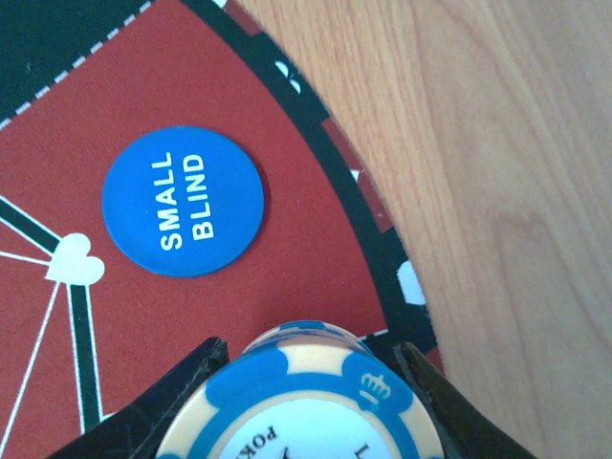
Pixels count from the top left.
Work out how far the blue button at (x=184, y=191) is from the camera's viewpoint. Maybe 117 mm.
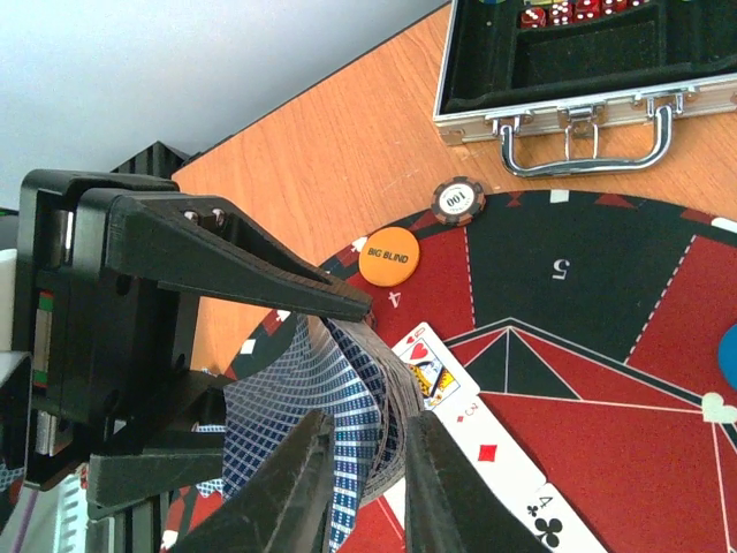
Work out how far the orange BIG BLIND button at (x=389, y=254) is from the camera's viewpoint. Maybe 344 mm.
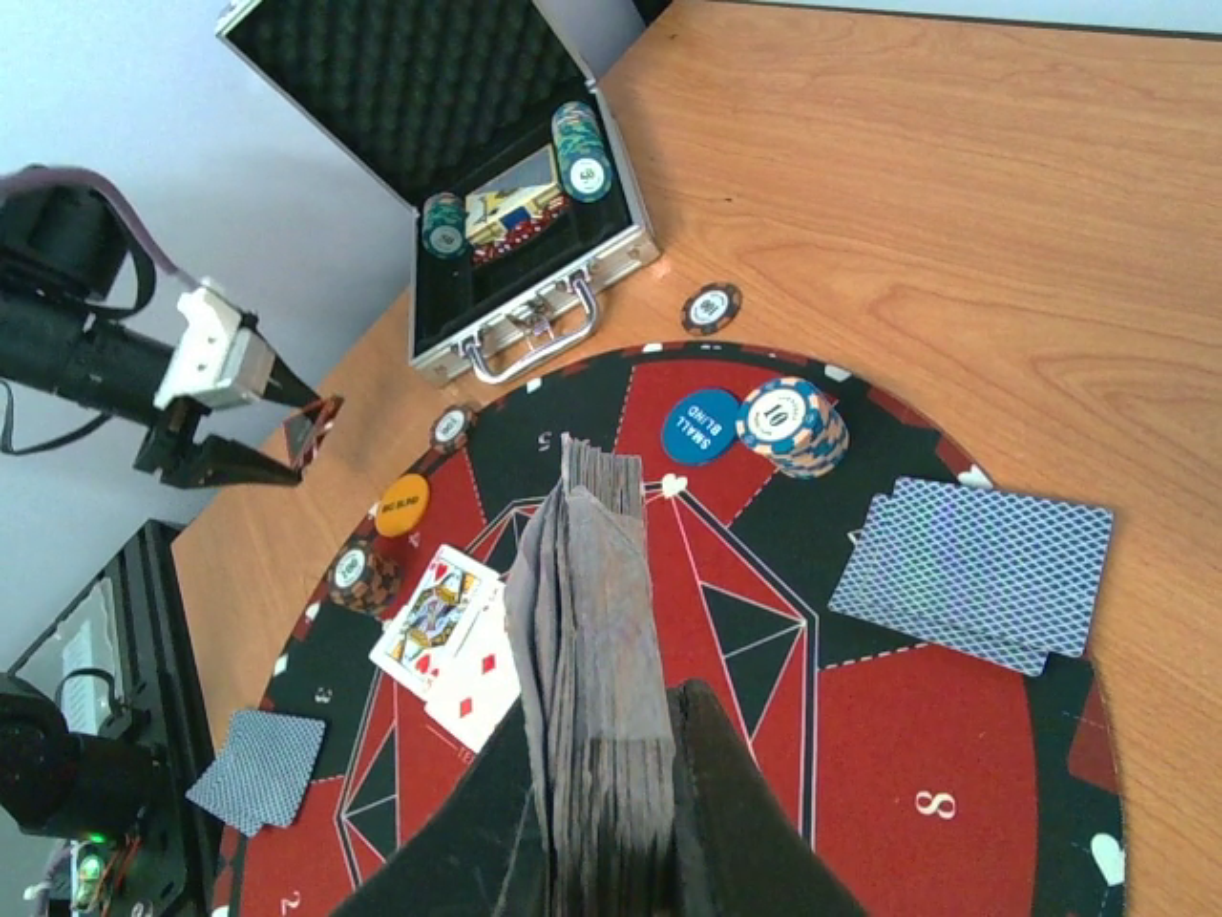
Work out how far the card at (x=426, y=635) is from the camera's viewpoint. Maybe 457 mm.
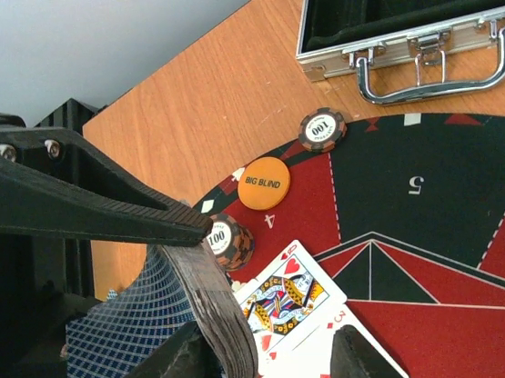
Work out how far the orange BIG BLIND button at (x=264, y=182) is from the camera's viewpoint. Maybe 305 mm.
